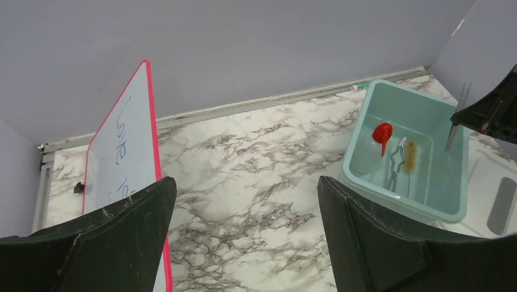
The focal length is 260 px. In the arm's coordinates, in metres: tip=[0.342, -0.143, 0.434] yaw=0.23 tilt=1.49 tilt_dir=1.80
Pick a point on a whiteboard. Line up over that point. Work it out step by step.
Whiteboard: at (122, 154)
Going straight down, the gripper lands at: (244, 289)
Offset right in the image ≈ -0.214 m
Offset up in the image ≈ 0.183 m
Image right, in the arm's axes = (cos(yaw), sin(yaw)) = (cos(0.23), sin(0.23)) = (0.974, 0.228)
Image up, in the arm's axes = (-sin(yaw), cos(yaw)) = (-0.228, 0.974)
Move = offset right × image right + offset up × image up = -0.214 × (0.974, 0.228) + 0.183 × (-0.228, 0.974) = (-0.250, 0.129) m
Target = tip + move = (0.342, -0.143) + (-0.250, 0.129) = (0.092, -0.014) m
Length of the move = √((-0.250)² + 0.129²) = 0.281 m
Lined up before moving (within 0.02 m)? 0.281 ≥ 0.02, so no
